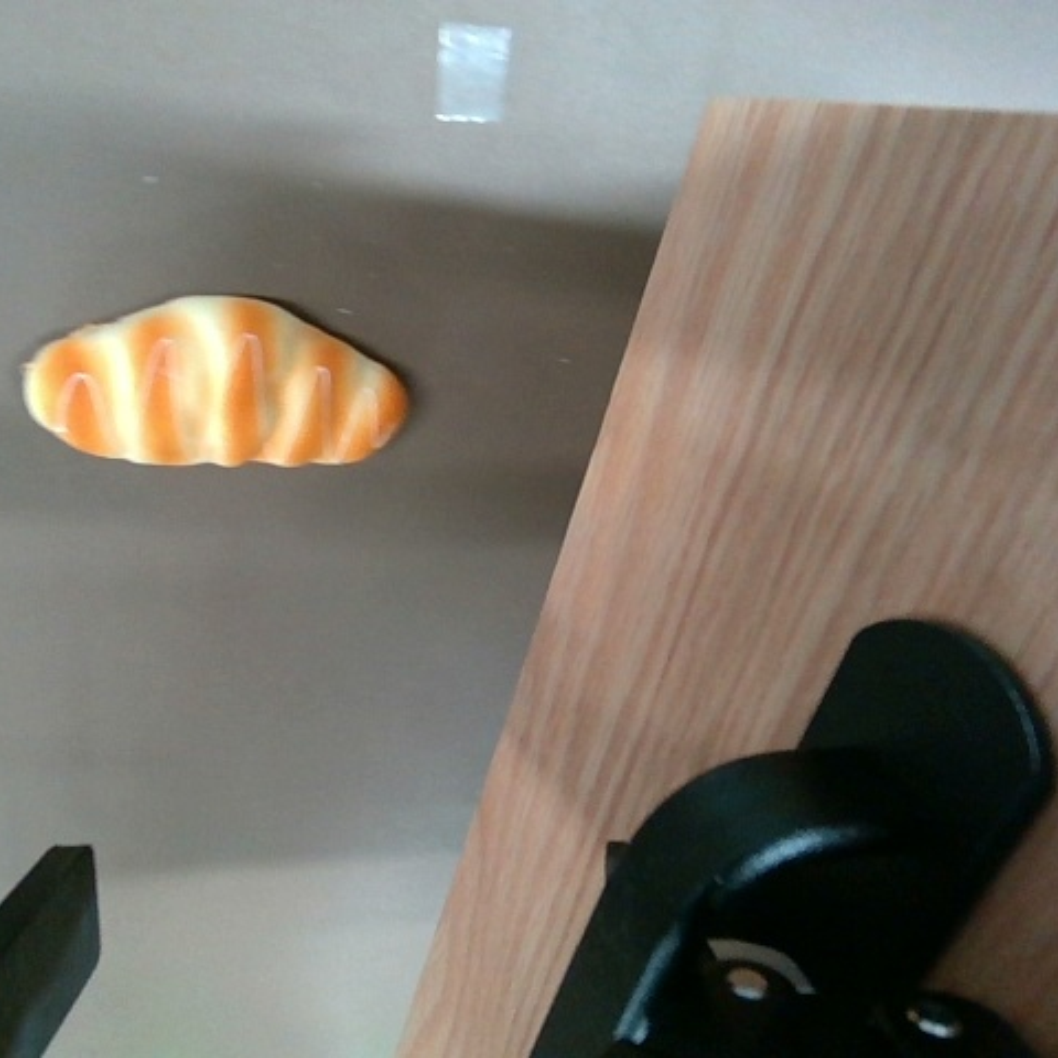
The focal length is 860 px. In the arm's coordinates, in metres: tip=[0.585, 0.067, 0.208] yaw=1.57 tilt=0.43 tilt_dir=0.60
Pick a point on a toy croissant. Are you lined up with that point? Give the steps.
Toy croissant: at (214, 384)
Where the gripper would land: (248, 453)
Error right in the picture ~ -0.009 m
Error up in the picture ~ 0.028 m
Picture right, in the arm's axes = (cos(yaw), sin(yaw)) = (cos(1.57), sin(1.57)) = (0.001, 1.000)
Picture up, in the arm's axes = (-sin(yaw), cos(yaw)) = (-1.000, 0.001)
Move = error right * picture right + error up * picture up = -0.009 * (0.001, 1.000) + 0.028 * (-1.000, 0.001) = (-0.028, -0.009) m
Goal = tip + move = (0.585, 0.067) + (-0.028, -0.009) = (0.557, 0.058) m
Length of the move = sqrt((-0.028)**2 + (-0.009)**2) = 0.029 m
Lined up (within 0.02 m)? 0.029 >= 0.02, so no
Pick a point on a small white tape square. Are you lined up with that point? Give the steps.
Small white tape square: at (472, 71)
Where the gripper would land: (248, 453)
Error right in the picture ~ 0.094 m
Error up in the picture ~ 0.122 m
Picture right, in the arm's axes = (cos(yaw), sin(yaw)) = (cos(1.57), sin(1.57)) = (0.001, 1.000)
Picture up, in the arm's axes = (-sin(yaw), cos(yaw)) = (-1.000, 0.001)
Move = error right * picture right + error up * picture up = 0.094 * (0.001, 1.000) + 0.122 * (-1.000, 0.001) = (-0.122, 0.094) m
Goal = tip + move = (0.585, 0.067) + (-0.122, 0.094) = (0.463, 0.161) m
Length of the move = sqrt((-0.122)**2 + 0.094**2) = 0.154 m
Lined up (within 0.02 m)? 0.154 >= 0.02, so no
